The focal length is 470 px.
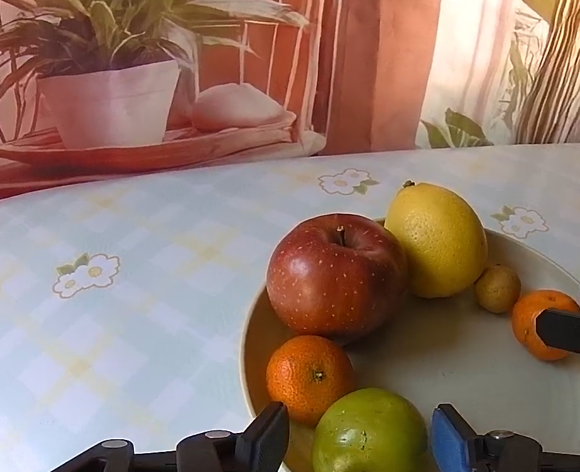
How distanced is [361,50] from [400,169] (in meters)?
0.14

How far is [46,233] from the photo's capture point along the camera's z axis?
0.983 ft

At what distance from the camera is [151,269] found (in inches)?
10.61

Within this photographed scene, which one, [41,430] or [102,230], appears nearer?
[41,430]

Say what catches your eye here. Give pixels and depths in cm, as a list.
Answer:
- red apple (336,275): 18.4 cm
- yellow lemon (438,240): 21.5 cm
- flowered tablecloth (52,316): 24.0 cm
- cream plate (492,379): 19.8 cm
- green fruit (370,447): 13.8 cm
- tangerine (526,325): 20.1 cm

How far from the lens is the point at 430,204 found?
0.729 feet

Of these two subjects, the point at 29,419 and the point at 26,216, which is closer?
the point at 29,419

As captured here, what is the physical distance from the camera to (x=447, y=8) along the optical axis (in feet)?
1.33

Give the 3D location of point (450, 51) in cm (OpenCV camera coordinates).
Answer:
(15.7, -19.4, 43.8)

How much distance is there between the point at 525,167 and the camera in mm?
381

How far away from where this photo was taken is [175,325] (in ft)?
0.77

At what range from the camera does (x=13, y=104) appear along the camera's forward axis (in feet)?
1.25

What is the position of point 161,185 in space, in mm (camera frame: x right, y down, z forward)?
(-97, -39, 344)

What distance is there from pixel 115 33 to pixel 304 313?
1.036 feet

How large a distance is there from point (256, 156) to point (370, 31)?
0.16 meters

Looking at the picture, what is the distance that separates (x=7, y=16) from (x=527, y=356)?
466 mm

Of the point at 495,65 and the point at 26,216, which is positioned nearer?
the point at 26,216

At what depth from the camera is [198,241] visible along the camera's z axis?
0.29 m
